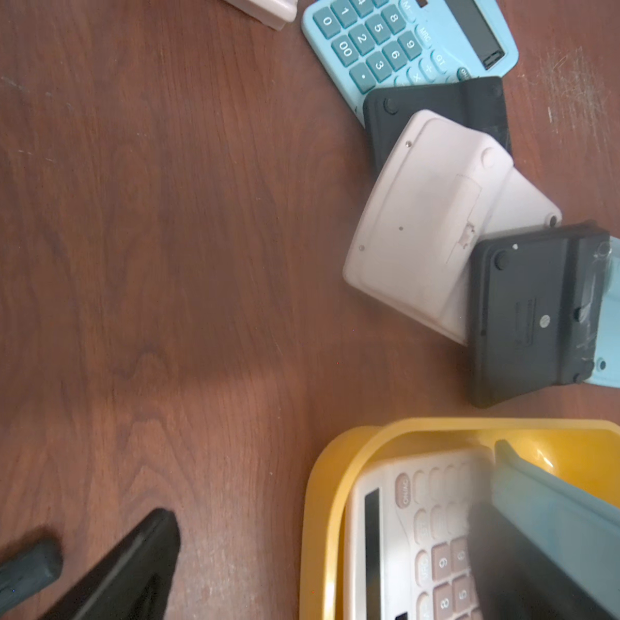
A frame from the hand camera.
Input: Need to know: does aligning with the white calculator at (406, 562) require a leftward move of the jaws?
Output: No
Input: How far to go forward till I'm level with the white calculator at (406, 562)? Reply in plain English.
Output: In the gripper's forward direction, the gap from the tips to the white calculator at (406, 562) measures 4.7 cm.
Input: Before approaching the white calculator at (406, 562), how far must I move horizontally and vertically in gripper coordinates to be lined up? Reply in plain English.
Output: The sideways and vertical offset from the gripper's axis to the white calculator at (406, 562) is 4.3 cm to the right and 10.2 cm down.
